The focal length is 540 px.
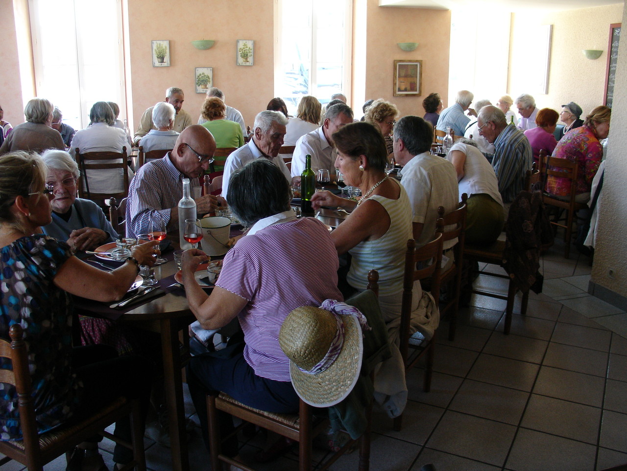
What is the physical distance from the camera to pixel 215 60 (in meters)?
8.36

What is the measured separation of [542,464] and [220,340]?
5.41ft

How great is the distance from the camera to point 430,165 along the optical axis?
3.00m

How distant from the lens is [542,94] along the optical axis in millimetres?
9516

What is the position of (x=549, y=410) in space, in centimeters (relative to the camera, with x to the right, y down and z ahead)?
(113, 84, 260)

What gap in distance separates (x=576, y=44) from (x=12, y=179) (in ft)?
30.3

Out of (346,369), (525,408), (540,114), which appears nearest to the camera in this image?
(346,369)

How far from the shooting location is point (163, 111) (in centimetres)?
555

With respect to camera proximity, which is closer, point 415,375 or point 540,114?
point 415,375

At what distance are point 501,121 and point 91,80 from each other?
677 centimetres

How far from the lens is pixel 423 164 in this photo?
9.85ft

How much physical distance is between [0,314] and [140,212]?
1.22 m

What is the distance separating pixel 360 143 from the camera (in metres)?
2.45

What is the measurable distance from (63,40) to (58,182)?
7.07 m

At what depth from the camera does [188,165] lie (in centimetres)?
287

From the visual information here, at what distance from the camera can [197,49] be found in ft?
27.1

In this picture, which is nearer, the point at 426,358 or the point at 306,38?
the point at 426,358

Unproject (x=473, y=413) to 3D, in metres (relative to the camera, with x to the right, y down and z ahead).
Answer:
(0.76, 0.84, 2.58)

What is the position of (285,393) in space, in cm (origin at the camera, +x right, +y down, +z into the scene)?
(-9, 51, 177)

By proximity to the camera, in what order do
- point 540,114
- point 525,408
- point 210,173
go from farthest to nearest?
1. point 540,114
2. point 210,173
3. point 525,408

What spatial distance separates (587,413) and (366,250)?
133 cm

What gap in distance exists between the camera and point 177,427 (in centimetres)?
204

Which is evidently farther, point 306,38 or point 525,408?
point 306,38
